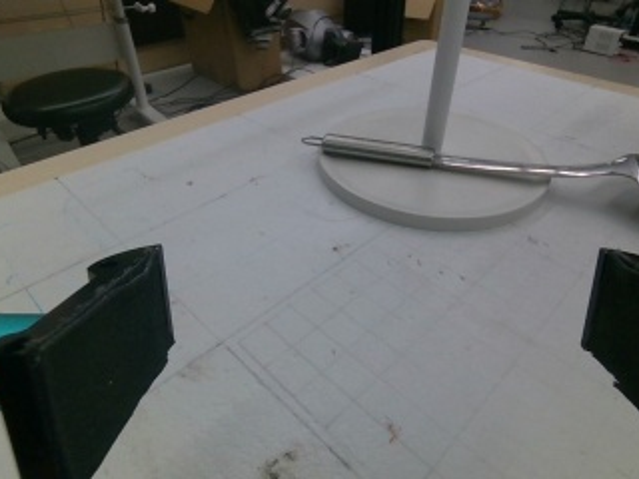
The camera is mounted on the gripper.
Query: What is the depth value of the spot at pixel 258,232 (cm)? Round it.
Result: Approx. 33 cm.
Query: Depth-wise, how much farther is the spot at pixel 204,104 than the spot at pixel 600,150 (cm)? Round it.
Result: Approx. 168 cm.
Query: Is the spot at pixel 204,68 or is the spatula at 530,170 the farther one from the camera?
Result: The spot at pixel 204,68.
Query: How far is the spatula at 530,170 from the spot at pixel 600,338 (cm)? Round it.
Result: Approx. 32 cm.
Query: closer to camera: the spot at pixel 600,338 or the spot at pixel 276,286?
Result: The spot at pixel 600,338.
